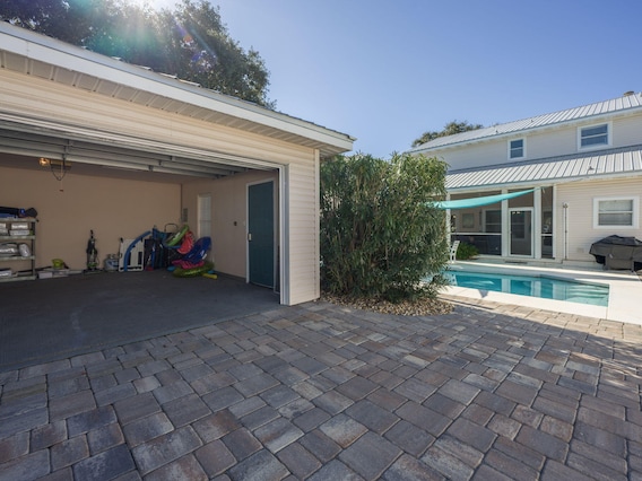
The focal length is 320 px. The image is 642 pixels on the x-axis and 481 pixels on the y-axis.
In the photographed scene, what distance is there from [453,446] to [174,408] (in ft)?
6.02

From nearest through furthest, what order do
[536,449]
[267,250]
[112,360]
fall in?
[536,449] → [112,360] → [267,250]

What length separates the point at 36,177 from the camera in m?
7.44

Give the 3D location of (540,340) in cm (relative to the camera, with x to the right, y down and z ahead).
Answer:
(251, 114, 366)

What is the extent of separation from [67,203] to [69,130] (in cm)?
632

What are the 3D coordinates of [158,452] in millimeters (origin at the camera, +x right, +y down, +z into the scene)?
(-916, 1192, 1767)

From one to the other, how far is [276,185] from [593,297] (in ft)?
21.7

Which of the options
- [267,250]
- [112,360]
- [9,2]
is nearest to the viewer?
[112,360]

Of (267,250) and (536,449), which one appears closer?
(536,449)

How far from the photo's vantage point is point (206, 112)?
3629mm

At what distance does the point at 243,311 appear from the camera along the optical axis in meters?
4.64

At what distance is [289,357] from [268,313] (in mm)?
1556

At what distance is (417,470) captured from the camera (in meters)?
1.69

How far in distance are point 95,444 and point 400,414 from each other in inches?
74.3

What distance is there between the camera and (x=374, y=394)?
242 cm

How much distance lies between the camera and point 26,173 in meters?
7.32

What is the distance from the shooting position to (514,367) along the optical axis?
2.94 meters

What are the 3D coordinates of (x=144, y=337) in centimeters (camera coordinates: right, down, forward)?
(-200, 109, 354)

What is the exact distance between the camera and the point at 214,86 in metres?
11.6

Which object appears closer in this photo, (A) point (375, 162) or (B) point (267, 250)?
(A) point (375, 162)

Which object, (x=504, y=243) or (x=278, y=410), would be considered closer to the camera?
(x=278, y=410)

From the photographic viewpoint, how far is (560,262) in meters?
10.3

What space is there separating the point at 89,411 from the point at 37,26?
11681 millimetres
